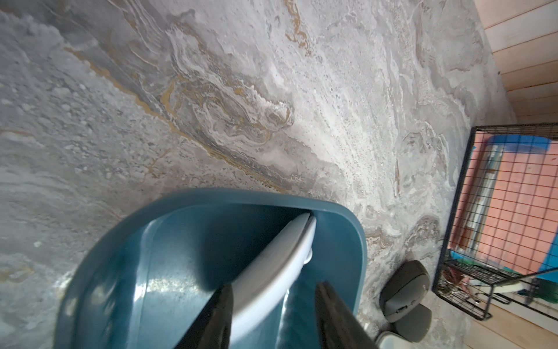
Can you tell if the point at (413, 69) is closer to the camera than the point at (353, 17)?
no
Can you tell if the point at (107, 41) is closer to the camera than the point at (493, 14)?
yes
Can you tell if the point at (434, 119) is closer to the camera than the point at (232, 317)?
no
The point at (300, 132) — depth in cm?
17.8
